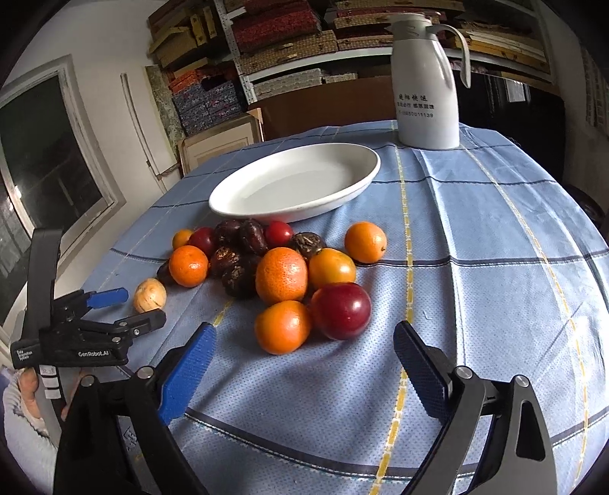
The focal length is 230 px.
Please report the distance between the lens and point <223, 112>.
Roughly 123.9 cm from the viewpoint.
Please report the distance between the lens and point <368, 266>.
Roughly 20.4 cm from the viewpoint.
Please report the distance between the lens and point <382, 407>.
Roughly 11.4 cm from the viewpoint.
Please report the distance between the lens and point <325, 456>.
Roughly 9.8 cm from the viewpoint.
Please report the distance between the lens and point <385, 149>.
Roughly 41.6 cm from the viewpoint.
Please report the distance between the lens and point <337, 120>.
Roughly 108.4 cm from the viewpoint.
